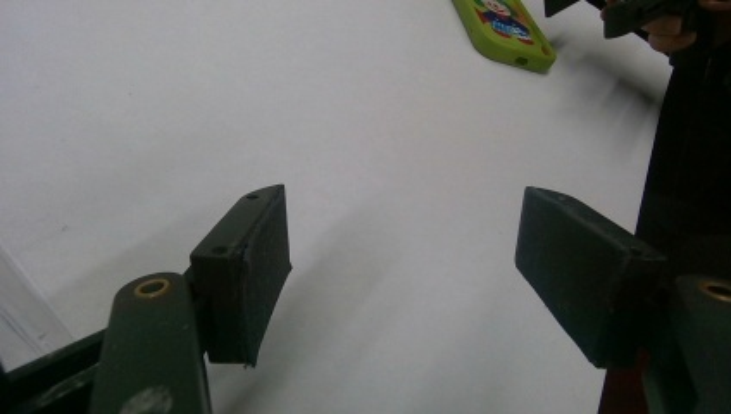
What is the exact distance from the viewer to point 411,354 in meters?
0.139

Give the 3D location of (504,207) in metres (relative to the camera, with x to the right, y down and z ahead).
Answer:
(0.075, 0.000, 0.203)

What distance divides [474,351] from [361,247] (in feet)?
0.202

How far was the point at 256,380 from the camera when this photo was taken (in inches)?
4.58

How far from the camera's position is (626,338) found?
0.073 metres

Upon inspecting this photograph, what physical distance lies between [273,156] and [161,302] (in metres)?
0.114

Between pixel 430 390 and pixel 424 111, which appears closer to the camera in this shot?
pixel 430 390

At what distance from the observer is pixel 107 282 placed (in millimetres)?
117

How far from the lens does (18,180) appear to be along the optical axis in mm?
125

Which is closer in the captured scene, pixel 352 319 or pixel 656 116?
pixel 352 319

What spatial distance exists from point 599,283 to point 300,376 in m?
0.092

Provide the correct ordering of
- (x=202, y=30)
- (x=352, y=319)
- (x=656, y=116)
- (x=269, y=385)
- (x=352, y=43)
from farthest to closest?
(x=656, y=116) → (x=352, y=43) → (x=202, y=30) → (x=352, y=319) → (x=269, y=385)

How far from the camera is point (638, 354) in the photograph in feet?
0.246

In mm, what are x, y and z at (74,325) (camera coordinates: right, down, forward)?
(-84, 34, 107)

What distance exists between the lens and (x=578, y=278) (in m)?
0.081

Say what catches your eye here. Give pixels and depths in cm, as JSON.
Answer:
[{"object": "phone case", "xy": [504, 28], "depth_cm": 31.1}]

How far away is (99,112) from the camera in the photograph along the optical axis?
0.150 meters

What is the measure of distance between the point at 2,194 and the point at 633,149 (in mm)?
376
